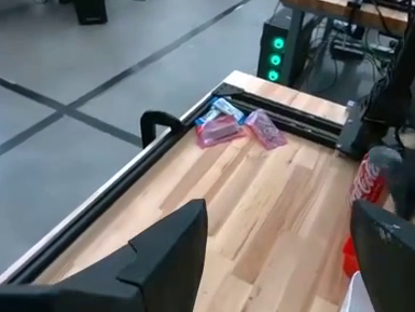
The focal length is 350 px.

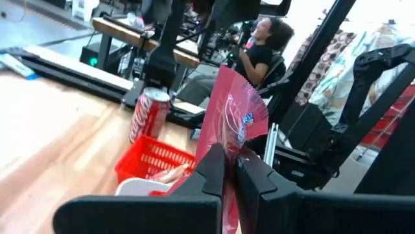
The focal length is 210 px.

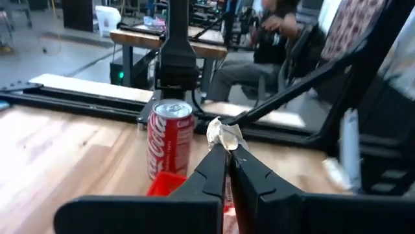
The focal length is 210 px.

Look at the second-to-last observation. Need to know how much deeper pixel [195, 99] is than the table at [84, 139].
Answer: about 181cm
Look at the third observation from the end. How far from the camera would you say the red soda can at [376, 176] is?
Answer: about 54cm
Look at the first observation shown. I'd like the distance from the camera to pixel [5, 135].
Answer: about 213cm
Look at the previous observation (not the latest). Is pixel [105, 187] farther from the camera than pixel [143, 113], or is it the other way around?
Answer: pixel [143, 113]
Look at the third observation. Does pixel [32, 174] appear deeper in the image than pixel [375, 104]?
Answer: no
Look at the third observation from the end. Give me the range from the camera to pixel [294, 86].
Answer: about 234cm
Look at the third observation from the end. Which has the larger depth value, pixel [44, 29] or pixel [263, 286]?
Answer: pixel [44, 29]
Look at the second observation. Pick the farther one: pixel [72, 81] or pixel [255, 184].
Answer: pixel [72, 81]
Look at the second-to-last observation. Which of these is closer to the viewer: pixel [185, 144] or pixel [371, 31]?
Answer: pixel [185, 144]
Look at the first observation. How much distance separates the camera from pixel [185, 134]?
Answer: about 77cm
